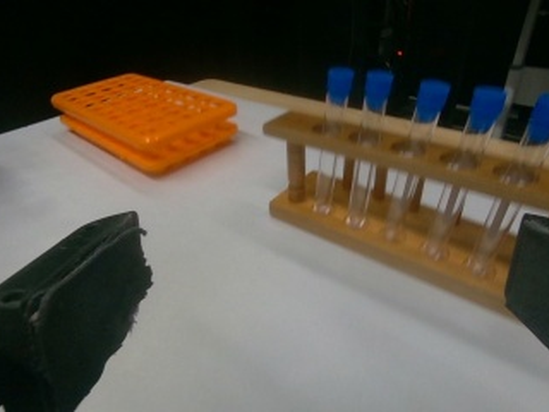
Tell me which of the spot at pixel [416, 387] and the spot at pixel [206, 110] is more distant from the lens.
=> The spot at pixel [206, 110]
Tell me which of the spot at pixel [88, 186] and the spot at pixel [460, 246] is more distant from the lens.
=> The spot at pixel [88, 186]
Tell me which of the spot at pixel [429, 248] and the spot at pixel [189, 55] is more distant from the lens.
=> The spot at pixel [189, 55]
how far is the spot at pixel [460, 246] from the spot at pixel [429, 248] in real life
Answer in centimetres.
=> 2.5 cm
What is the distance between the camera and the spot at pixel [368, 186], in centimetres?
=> 26.2 cm
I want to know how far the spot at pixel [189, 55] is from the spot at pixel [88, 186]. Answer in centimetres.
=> 130.7 cm
